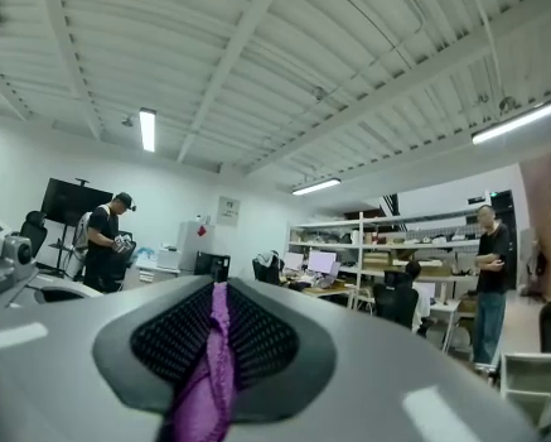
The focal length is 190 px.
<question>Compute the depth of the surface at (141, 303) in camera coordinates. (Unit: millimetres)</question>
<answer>68 mm</answer>
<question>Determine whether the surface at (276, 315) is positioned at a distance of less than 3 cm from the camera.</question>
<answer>no</answer>
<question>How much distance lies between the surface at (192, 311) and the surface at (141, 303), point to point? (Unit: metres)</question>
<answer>0.030 m</answer>
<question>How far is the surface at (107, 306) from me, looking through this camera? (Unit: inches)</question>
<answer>2.3 in</answer>
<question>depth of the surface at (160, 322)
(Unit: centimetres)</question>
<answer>6.7 cm</answer>
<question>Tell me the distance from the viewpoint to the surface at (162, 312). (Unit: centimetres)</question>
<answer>6.9 cm</answer>
